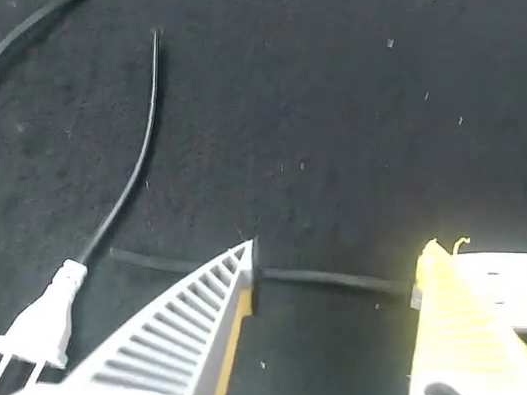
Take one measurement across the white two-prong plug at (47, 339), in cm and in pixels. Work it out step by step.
Physical size ≈ 2.3 cm
Opposite edges: (20, 314), (66, 356)
Size in pixels = √((66 − 20)² + (356 − 314)²) = 62 px
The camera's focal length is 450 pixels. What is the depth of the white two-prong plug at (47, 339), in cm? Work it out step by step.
Distance = focal length × physical size ÷ size in pixels = 450 × 2.3 ÷ 62 = 16.7 cm
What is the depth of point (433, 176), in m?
0.225
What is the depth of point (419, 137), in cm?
23.5
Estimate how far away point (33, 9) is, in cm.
25.1
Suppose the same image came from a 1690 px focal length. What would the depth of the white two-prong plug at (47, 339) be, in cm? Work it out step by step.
Distance = focal length × physical size ÷ size in pixels = 1690 × 2.3 ÷ 62 = 62.7 cm
